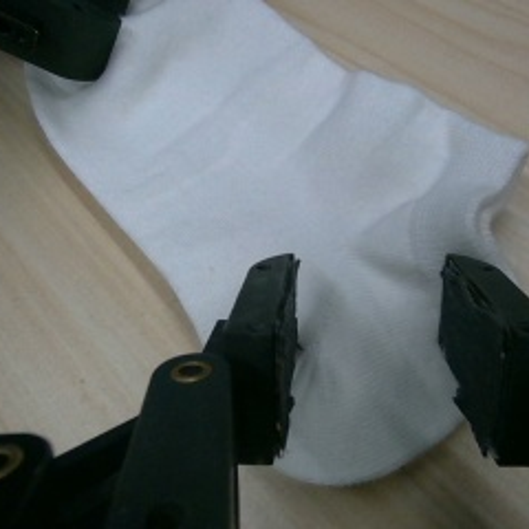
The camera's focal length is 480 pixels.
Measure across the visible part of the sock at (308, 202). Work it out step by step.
Actual span ≈ 7.9 cm
Opposite edges: (176, 294), (444, 108)
Apparent span = √((444 − 176)² + (294 − 108)²) = 326 px
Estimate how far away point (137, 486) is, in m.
0.050
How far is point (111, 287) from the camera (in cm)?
13.2
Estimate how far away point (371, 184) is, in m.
0.113
